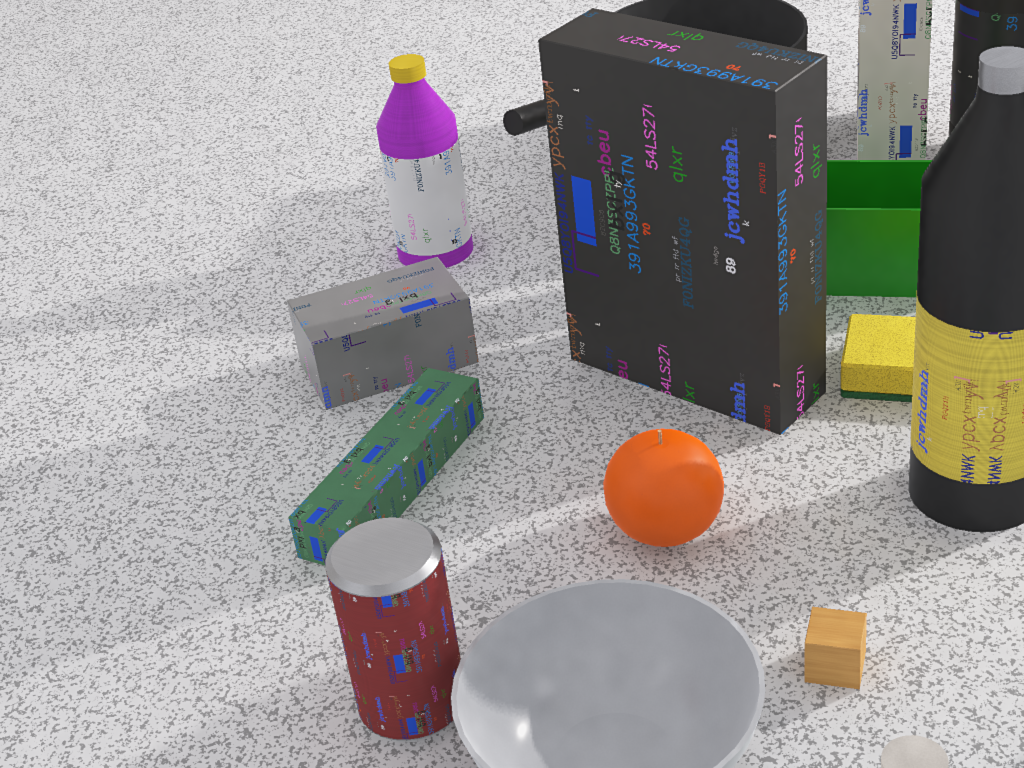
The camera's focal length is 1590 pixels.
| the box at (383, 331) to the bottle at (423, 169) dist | 19 centimetres |
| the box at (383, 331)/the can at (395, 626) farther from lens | the box |
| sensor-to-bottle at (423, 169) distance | 134 centimetres |
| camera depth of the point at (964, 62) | 138 centimetres |
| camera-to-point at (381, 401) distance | 123 centimetres |
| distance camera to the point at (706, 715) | 91 centimetres |
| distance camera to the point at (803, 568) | 102 centimetres |
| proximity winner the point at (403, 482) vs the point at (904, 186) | the point at (403, 482) |
